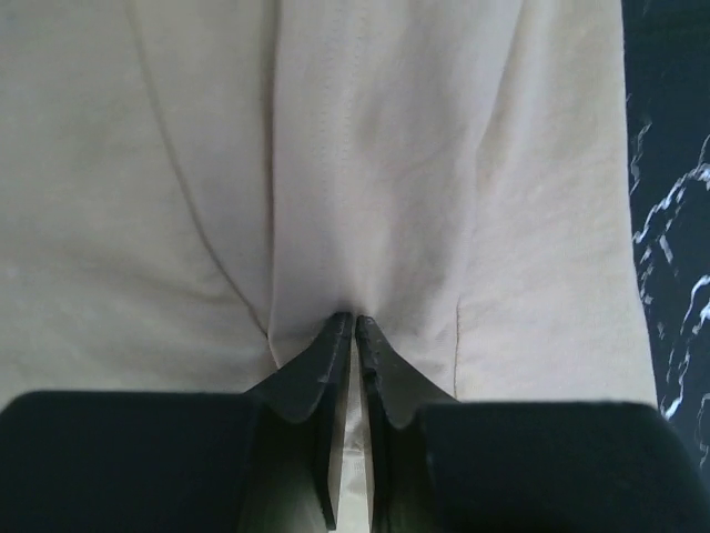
Operator: If I'm looking through this camera, how far away is the tan cloth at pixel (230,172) in millimetres?
Robot: 122 mm
